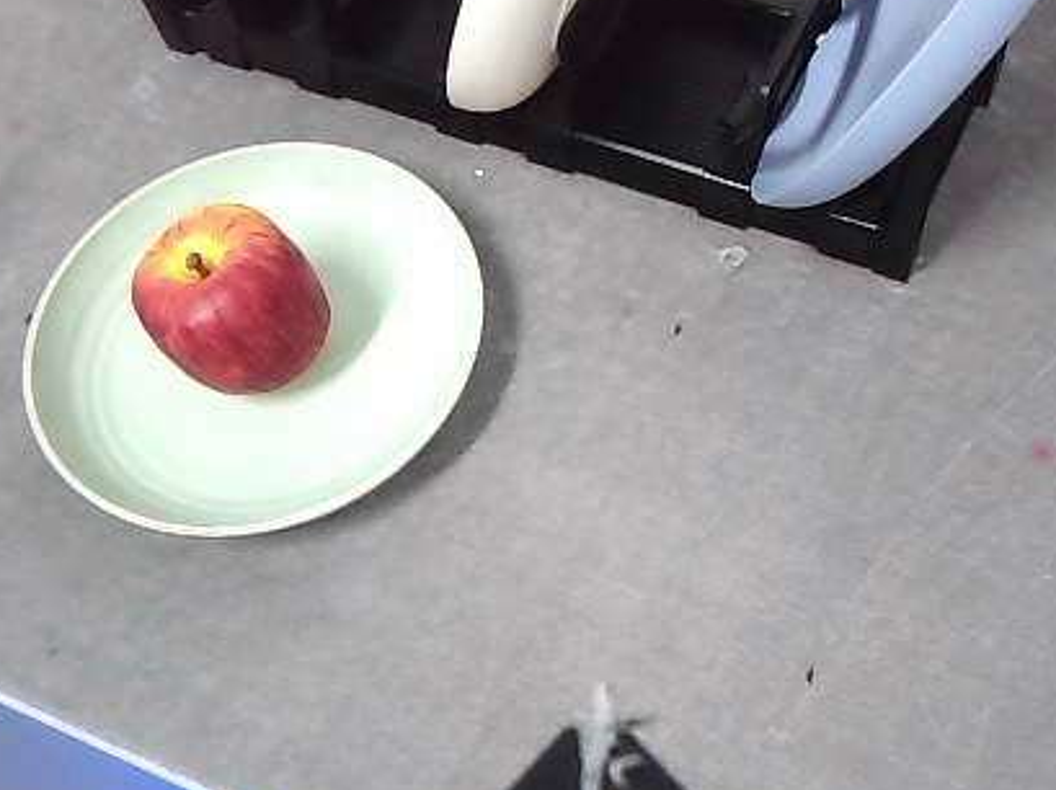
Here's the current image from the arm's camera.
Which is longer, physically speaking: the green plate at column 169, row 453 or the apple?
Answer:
The green plate.
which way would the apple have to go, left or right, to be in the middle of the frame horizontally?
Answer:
Right.
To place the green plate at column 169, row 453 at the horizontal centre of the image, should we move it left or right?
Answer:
Right.
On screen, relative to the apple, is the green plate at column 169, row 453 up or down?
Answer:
Down.
